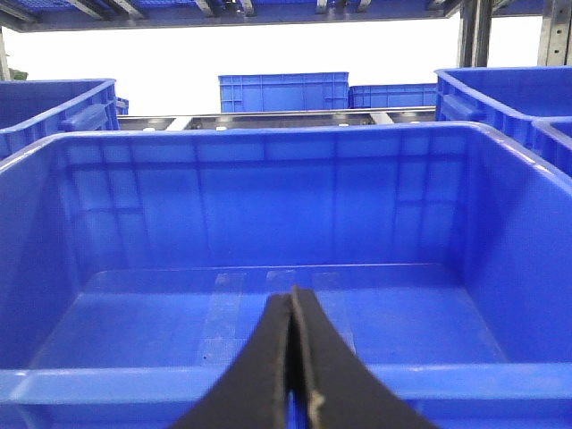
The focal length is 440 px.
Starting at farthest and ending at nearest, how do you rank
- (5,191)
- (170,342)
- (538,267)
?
1. (170,342)
2. (5,191)
3. (538,267)

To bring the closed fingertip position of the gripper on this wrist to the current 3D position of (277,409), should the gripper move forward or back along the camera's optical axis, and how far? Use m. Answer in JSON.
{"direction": "back", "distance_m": 0.051}

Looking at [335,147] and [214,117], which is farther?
[214,117]

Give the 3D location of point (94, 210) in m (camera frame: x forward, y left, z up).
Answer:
(0.452, 0.200, -0.005)

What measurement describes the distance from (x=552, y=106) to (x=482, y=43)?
1043mm

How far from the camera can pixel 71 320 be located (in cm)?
41.4

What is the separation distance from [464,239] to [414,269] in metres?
0.061

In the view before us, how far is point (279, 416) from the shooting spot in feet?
0.212

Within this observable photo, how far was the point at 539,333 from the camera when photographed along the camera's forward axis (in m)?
0.311

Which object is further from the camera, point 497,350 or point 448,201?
point 448,201

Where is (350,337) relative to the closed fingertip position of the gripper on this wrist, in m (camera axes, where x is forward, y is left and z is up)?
(0.267, -0.053, -0.084)

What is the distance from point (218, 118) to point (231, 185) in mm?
622

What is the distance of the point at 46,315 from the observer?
0.392 meters

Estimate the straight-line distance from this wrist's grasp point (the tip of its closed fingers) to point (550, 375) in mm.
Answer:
108

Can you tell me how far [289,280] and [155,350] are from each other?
0.147m

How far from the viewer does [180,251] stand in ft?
1.551

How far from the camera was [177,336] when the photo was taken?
1.289 ft

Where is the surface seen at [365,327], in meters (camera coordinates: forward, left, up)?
(0.395, -0.069, -0.110)

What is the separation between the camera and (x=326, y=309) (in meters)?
0.417

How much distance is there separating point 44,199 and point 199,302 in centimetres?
16.9

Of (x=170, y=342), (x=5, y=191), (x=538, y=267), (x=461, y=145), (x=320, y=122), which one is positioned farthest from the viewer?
(x=320, y=122)

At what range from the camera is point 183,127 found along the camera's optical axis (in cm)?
94.2

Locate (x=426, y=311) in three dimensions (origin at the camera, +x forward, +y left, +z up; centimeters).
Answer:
(40.9, -12.8, -9.9)

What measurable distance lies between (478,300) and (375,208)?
0.127 metres

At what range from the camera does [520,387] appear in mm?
158

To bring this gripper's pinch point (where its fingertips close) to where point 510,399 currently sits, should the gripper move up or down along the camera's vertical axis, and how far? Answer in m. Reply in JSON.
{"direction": "down", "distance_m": 0.039}

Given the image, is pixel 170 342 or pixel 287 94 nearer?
pixel 170 342
